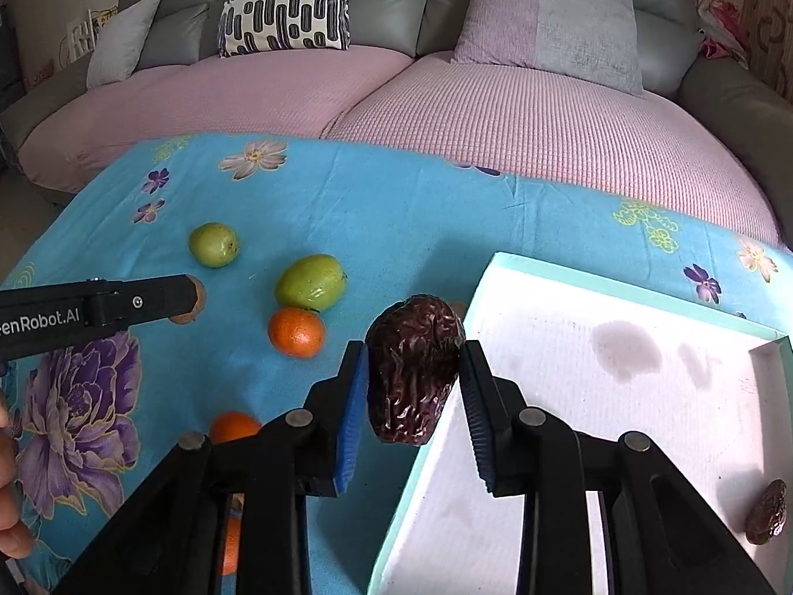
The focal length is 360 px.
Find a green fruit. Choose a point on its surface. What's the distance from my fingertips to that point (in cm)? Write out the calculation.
Where the fingertips would meet: pixel (412, 357), depth ≈ 12.9 cm
Green fruit: pixel (313, 283), depth ≈ 22.3 cm
Forward = object depth − fingertip depth = 22.3 − 12.9 = 9.4 cm
Right of the fingertips ≈ -6.3 cm
Down from the fingertips ≈ -2.1 cm
Total distance = √(forward² + right² + down²) = √(9.4² + (-6.3)² + (-2.1)²) = 11.5 cm
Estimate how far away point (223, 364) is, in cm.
20.6
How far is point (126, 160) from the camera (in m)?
0.39
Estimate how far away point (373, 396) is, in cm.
11.8
